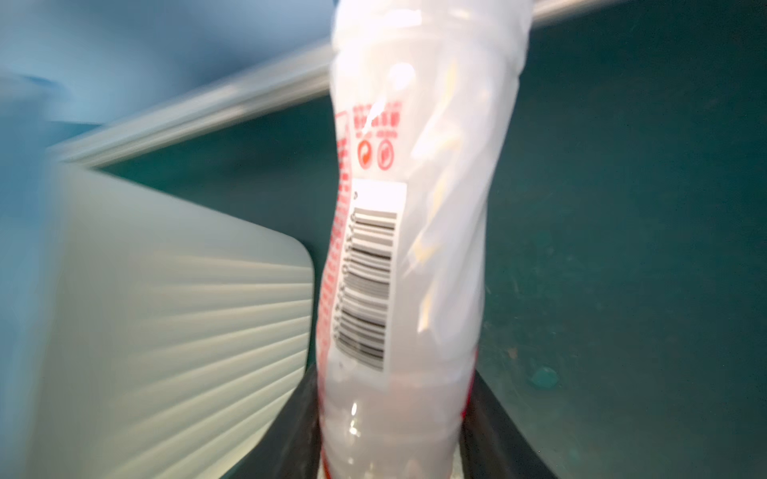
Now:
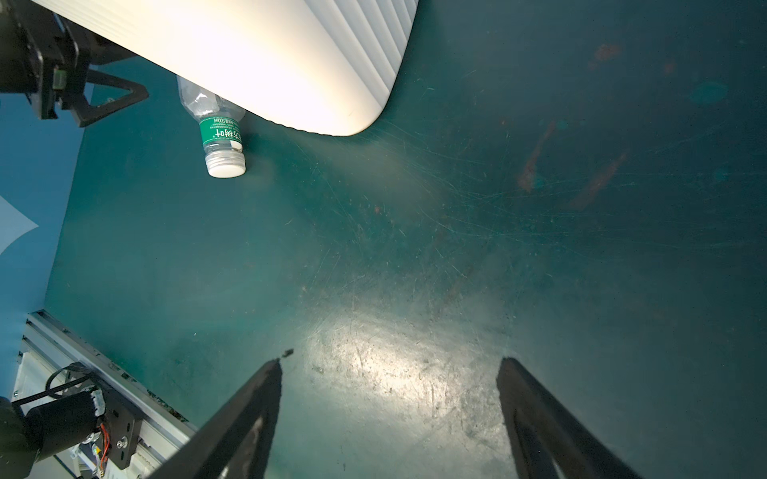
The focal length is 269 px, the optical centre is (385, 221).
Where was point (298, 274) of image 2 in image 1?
out of view
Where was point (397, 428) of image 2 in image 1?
out of view
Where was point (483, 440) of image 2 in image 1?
out of view
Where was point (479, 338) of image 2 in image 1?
out of view
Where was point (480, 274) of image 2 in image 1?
out of view
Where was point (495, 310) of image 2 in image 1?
out of view
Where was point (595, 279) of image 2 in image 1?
out of view
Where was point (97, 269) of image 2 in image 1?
out of view
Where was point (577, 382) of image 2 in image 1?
out of view
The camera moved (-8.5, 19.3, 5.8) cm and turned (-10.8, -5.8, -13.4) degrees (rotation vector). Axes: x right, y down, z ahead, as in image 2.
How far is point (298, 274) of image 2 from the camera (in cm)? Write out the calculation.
In image 1: out of view, so can't triangulate
Depth by eye ≈ 29.5 cm
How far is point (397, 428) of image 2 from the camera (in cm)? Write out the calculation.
In image 1: out of view, so can't triangulate
Depth by eye ≈ 23.8 cm
